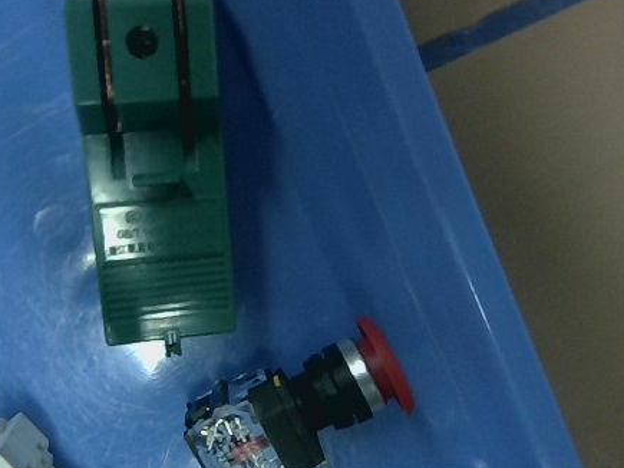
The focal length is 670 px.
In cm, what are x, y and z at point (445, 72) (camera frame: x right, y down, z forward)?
(4.9, -6.0, 25.5)

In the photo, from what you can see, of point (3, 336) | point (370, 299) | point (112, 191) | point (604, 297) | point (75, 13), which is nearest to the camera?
point (75, 13)

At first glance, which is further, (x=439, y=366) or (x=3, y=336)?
(x=439, y=366)

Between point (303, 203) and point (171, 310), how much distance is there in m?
0.065

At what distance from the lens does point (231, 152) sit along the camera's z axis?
0.239 meters

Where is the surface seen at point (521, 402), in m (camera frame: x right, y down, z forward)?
(0.075, 0.061, 0.242)

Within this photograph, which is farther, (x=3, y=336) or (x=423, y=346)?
(x=423, y=346)

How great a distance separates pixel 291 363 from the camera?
25.3cm

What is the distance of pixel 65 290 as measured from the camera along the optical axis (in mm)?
232

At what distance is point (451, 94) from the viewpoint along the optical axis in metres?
0.256

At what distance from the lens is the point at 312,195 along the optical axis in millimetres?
247

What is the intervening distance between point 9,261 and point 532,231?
0.198 metres

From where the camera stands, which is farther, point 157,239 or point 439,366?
point 439,366

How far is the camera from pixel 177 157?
207 mm

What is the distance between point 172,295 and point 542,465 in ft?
0.492

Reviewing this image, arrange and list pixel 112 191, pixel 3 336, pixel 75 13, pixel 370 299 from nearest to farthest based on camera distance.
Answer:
pixel 75 13, pixel 112 191, pixel 3 336, pixel 370 299

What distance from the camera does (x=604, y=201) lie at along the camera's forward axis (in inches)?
10.82

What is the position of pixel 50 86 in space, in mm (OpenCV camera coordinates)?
(-88, -50, 223)

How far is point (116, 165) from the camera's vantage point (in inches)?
8.01

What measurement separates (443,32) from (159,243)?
0.430ft

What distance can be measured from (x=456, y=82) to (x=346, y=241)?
0.072m

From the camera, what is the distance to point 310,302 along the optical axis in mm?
252

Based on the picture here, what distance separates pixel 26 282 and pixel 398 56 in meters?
0.148
